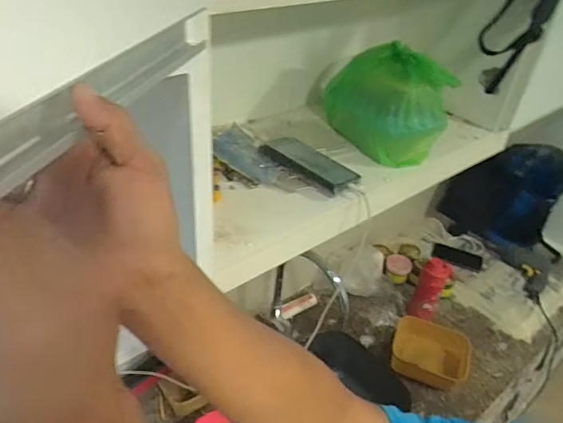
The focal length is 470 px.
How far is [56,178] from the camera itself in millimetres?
284

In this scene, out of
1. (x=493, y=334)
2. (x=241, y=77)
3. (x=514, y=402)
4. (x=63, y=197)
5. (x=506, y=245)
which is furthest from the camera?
(x=514, y=402)

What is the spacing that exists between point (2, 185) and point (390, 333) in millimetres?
1283

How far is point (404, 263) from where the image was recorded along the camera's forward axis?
59.46 inches

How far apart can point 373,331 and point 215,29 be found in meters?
0.939

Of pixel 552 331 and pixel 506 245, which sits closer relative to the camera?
pixel 552 331

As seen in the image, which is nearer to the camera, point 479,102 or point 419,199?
point 479,102

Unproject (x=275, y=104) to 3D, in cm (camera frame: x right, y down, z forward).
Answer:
(-1.2, -22.1, 97.4)

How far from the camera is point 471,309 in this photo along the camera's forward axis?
1538 millimetres

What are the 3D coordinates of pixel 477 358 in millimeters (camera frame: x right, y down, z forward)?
(561, 421, 1352)

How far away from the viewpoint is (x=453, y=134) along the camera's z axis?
101.8 cm

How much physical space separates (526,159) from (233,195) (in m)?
1.180

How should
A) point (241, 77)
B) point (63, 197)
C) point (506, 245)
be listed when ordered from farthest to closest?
point (506, 245)
point (241, 77)
point (63, 197)

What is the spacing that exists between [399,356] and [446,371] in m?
0.133

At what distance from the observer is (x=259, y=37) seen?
36.62 inches

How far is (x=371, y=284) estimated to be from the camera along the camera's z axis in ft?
4.718

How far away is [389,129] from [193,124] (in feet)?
1.411

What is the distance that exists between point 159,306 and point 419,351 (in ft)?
3.777

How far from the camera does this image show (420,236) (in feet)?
5.556

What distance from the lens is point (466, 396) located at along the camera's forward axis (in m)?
1.258

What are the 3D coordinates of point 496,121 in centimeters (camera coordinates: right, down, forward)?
(44.0, -18.4, 96.7)

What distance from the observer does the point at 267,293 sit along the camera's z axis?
1364mm

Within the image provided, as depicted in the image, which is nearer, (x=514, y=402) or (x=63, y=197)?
(x=63, y=197)
